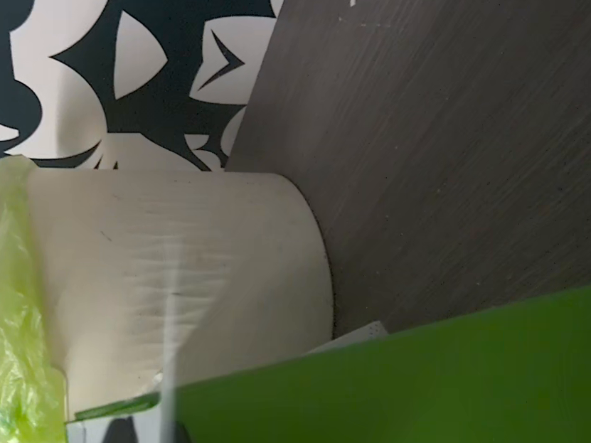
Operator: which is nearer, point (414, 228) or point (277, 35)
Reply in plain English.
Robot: When point (414, 228) and point (277, 35) are compared by distance to the camera, the closer is point (414, 228).
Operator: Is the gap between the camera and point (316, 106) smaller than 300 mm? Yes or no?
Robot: no
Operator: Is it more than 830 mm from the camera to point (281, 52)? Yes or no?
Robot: no
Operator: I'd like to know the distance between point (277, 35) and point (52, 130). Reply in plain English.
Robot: The estimated distance from point (52, 130) to point (277, 35) is 301 mm.
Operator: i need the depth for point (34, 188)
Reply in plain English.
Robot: The range from the camera to point (34, 188) is 364 mm.
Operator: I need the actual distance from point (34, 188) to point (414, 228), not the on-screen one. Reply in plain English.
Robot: Going straight from point (34, 188) to point (414, 228) covers 298 mm.
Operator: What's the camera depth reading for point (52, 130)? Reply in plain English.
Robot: Measured from the camera, point (52, 130) is 553 mm away.
